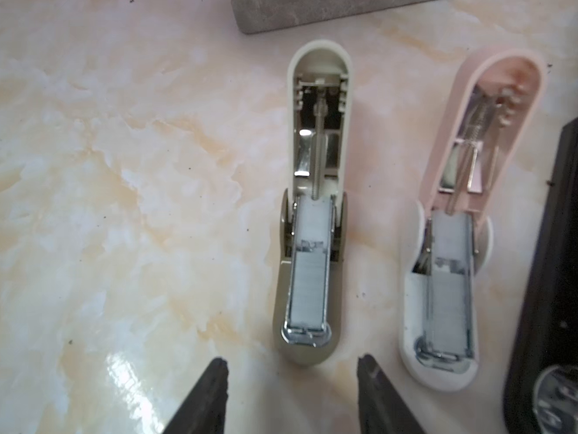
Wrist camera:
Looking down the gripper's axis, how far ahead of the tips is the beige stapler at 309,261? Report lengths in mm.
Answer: 34
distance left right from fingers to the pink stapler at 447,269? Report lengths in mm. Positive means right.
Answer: 62
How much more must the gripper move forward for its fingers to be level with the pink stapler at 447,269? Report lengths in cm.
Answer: 2.9
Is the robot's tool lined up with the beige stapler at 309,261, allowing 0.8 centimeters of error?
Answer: No
